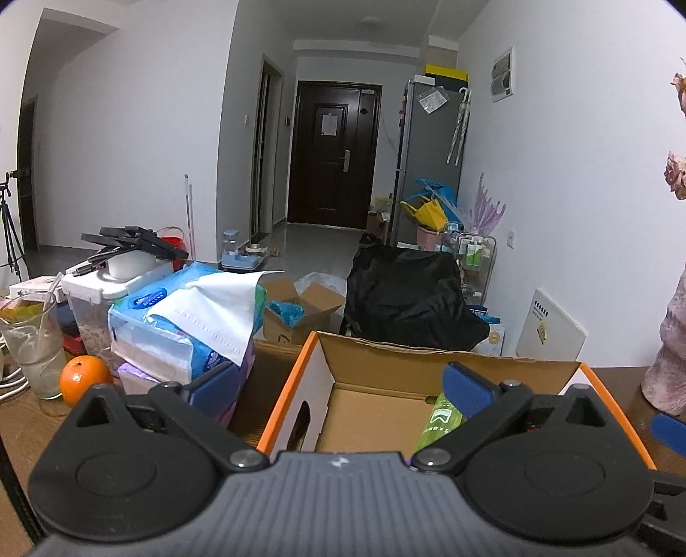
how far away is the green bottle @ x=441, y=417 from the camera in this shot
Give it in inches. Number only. 10.9
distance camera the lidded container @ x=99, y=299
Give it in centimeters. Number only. 24.8
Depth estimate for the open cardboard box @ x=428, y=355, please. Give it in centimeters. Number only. 32.7
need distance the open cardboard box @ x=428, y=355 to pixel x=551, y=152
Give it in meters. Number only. 1.363
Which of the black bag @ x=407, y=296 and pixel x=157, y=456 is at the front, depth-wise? pixel x=157, y=456
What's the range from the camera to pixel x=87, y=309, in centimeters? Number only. 26.9
